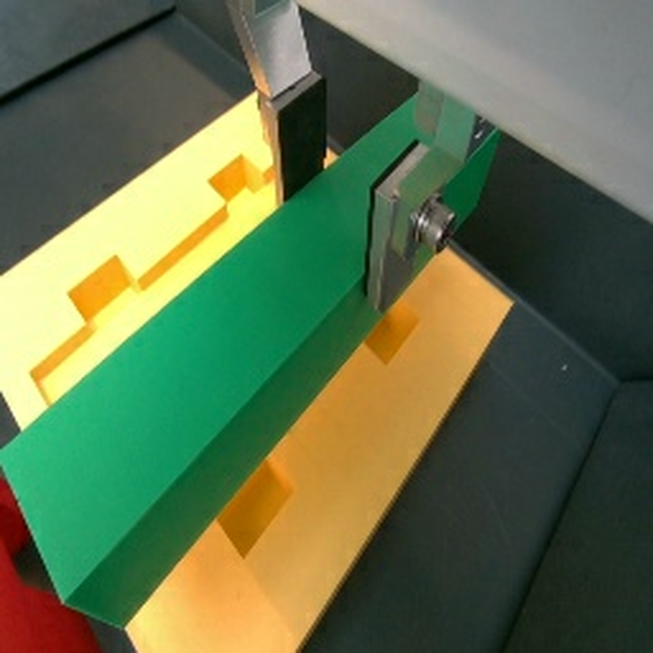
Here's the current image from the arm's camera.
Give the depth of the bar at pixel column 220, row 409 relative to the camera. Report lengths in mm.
107 mm.

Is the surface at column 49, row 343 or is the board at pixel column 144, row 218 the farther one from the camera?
The board at pixel column 144, row 218.

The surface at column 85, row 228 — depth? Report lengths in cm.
25.3 cm.

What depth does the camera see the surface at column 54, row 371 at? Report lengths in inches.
8.7 in.

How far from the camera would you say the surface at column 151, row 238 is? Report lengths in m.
0.252 m.

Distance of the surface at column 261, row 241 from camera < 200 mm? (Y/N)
Y.

